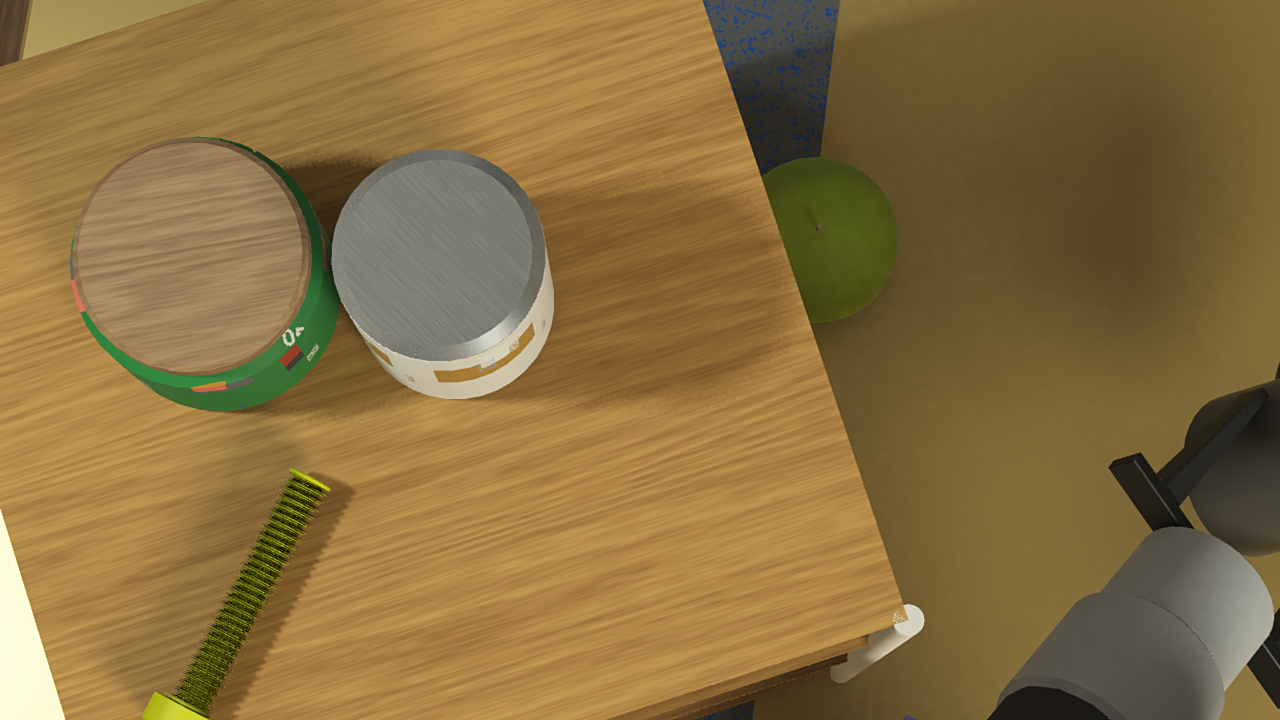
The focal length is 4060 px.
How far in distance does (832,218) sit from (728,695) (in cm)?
24.0

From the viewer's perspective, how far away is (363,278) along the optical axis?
124.6cm

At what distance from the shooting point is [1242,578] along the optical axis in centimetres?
162.3

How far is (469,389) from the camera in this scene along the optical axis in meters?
1.334

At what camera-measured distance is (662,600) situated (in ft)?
4.450

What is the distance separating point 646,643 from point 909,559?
1.652 feet

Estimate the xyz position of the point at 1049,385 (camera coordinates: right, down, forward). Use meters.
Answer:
(0.187, 0.012, 1.852)

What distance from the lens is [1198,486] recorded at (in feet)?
5.618

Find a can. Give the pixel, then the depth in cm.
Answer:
(445, 273), 124.6 cm

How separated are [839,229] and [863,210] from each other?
1.5 centimetres

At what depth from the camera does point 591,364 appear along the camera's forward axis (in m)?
1.365

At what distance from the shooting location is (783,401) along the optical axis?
1.364m

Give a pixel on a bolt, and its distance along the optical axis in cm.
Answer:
(241, 604), 133.9 cm

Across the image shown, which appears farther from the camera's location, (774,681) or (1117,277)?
(1117,277)

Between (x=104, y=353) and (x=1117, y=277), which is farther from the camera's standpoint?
(x=1117, y=277)

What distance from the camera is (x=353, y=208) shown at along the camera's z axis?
4.097ft

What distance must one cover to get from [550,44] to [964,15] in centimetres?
52.8

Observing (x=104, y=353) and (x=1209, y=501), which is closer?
(x=104, y=353)

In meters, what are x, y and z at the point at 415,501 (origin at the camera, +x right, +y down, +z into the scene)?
(-0.075, 0.047, 1.360)
